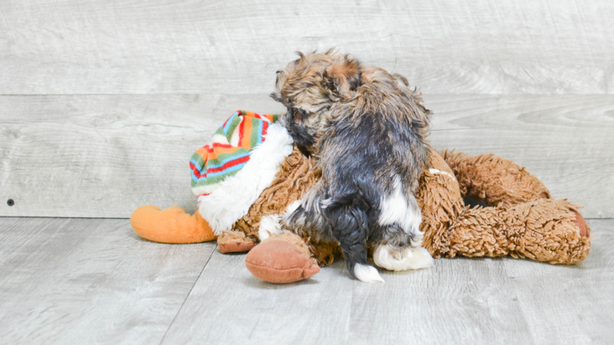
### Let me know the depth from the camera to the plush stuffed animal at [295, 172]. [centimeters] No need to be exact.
In camera coordinates, the plush stuffed animal at [295, 172] has a depth of 87 cm.

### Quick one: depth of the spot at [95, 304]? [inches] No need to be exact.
The z-distance from the camera to the spot at [95, 304] is 31 in.

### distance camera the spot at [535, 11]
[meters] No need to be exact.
Measured from the camera, the spot at [535, 11] is 0.97 m away.

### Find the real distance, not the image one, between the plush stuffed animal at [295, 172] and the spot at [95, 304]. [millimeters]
Measured in 3D, the distance from the plush stuffed animal at [295, 172] to the spot at [95, 304] is 231 mm.

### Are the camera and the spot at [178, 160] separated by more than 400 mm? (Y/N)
Y

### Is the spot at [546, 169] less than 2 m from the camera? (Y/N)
Y

